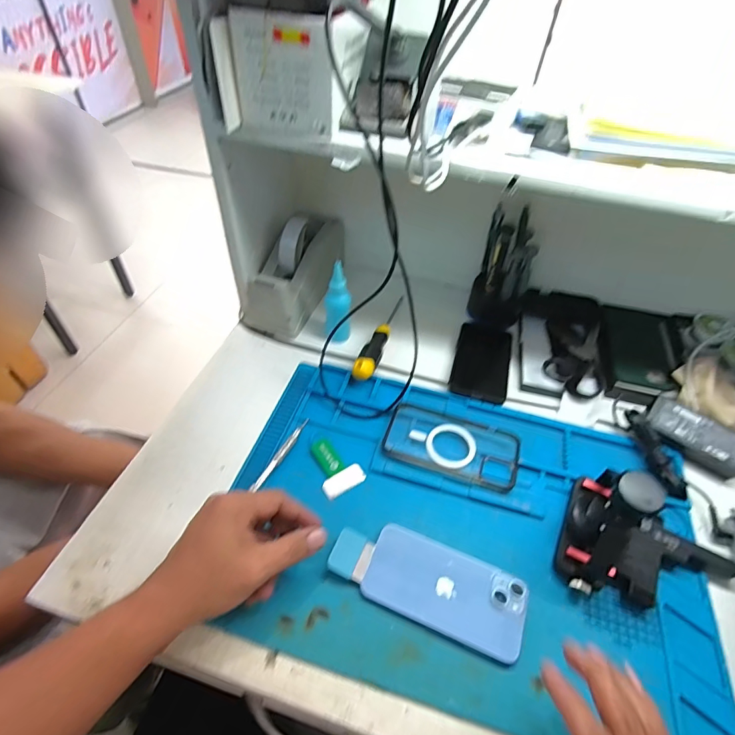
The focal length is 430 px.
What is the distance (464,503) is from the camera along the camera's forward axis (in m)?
0.46

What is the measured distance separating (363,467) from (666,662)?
31.8 centimetres

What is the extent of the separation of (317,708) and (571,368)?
476 millimetres

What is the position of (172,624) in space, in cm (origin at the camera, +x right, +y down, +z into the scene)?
(-14.5, 19.1, 32.1)

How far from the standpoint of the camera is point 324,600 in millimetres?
394

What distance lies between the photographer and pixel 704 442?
49.8 cm

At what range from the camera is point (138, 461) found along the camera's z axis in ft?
1.57

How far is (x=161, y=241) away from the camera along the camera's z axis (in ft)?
5.87

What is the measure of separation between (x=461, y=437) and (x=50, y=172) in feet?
4.79

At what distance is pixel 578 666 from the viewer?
30.1 cm

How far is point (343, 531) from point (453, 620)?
4.92 inches

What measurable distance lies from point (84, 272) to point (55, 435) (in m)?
1.09

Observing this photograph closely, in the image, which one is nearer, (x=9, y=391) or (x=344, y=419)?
(x=344, y=419)

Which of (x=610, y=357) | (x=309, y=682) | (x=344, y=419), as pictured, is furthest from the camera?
(x=610, y=357)

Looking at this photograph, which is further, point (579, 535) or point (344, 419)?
point (344, 419)

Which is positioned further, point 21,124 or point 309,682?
point 21,124

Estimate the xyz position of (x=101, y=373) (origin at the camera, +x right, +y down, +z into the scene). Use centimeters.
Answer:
(-104.9, 2.5, 170.2)

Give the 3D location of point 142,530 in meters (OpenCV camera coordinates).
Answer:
(-0.226, 0.164, 0.433)

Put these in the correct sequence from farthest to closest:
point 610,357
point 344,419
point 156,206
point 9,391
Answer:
1. point 156,206
2. point 9,391
3. point 610,357
4. point 344,419

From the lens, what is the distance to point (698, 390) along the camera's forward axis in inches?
21.20

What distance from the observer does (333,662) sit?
1.209 feet

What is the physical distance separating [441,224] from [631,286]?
0.32m

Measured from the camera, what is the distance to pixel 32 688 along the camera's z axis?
0.29 m
